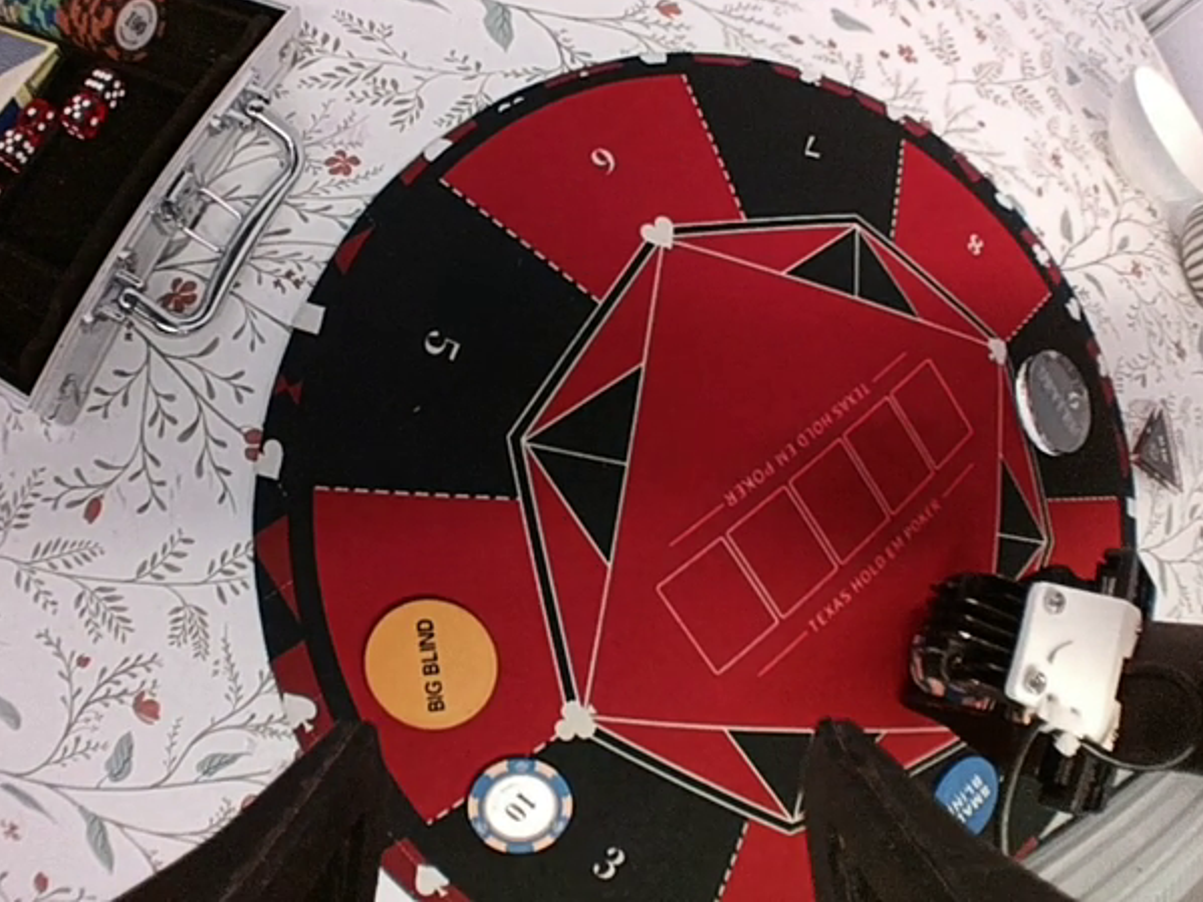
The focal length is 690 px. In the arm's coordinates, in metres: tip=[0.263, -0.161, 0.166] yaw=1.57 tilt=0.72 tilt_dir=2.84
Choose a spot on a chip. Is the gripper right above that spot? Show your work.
Chip: pixel (521, 800)
Spot straight below the gripper: (492, 649)
Offset right in the picture ≈ 0.010 m
Offset up in the picture ≈ -0.060 m
Picture right, in the arm's axes = (cos(yaw), sin(yaw)) = (cos(1.57), sin(1.57)) = (0.001, 1.000)
Picture up, in the arm's axes = (-sin(yaw), cos(yaw)) = (-1.000, 0.001)
Move = offset right × picture right + offset up × picture up = 0.010 × (0.001, 1.000) + (-0.060) × (-1.000, 0.001) = (0.060, 0.010) m
Goal = tip + move = (0.263, -0.161) + (0.060, 0.010) = (0.323, -0.151) m
Length of the move = √(0.060² + 0.010²) = 0.061 m
Lined up (within 0.02 m)? 0.061 ≥ 0.02, so no
